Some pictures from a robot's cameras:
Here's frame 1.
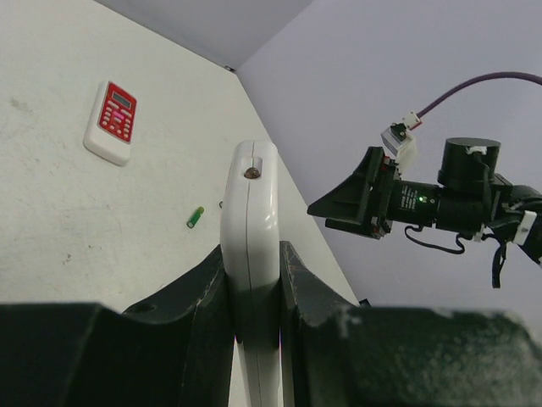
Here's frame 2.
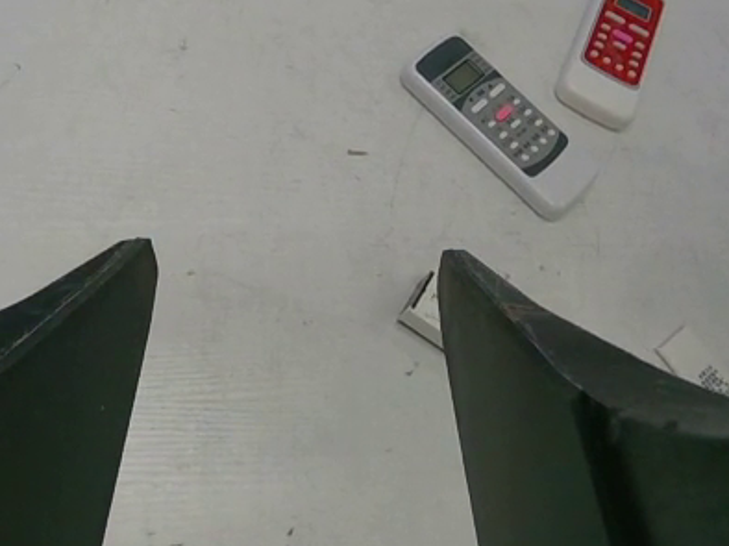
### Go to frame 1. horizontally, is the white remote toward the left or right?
left

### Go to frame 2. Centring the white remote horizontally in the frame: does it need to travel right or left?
left

